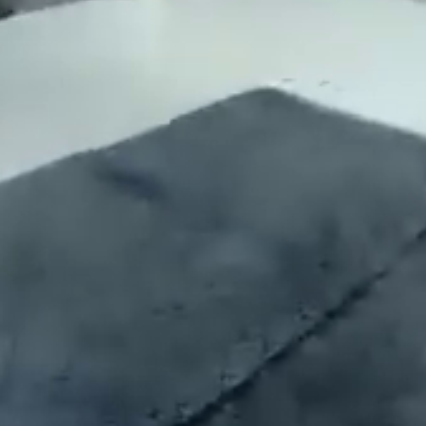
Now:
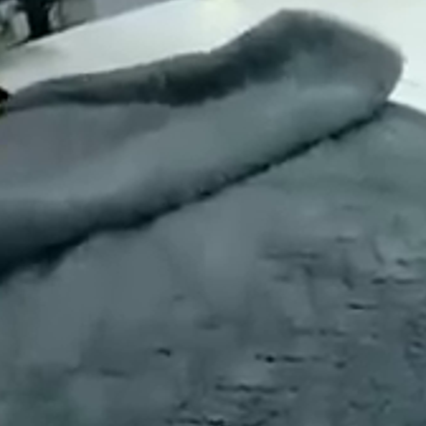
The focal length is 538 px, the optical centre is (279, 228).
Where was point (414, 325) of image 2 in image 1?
[311, 378]
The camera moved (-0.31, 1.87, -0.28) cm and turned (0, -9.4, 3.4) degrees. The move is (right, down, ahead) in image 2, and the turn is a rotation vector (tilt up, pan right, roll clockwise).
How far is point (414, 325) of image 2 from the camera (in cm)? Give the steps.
In image 1: (311, 378)
Lens distortion: too large to triangulate
Estimated depth ≈ 19.8 cm
